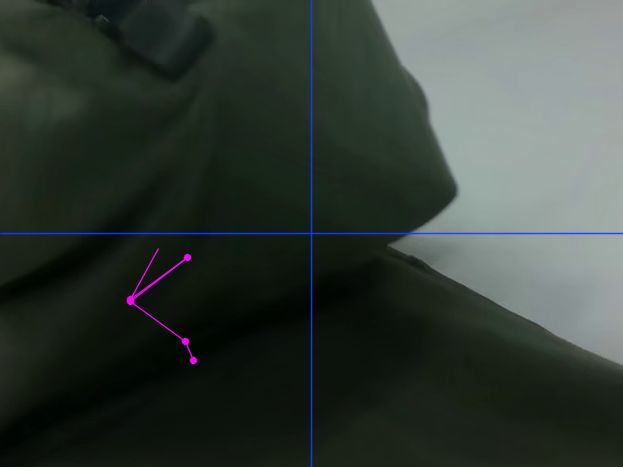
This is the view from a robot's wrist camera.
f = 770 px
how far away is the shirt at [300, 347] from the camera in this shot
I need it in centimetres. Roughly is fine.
36 cm
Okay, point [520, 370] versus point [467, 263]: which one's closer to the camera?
point [520, 370]
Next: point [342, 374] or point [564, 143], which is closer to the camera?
point [342, 374]
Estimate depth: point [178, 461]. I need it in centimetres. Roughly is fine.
31 cm
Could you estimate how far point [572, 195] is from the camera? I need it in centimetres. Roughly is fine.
44 cm
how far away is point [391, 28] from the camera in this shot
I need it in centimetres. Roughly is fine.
83 cm
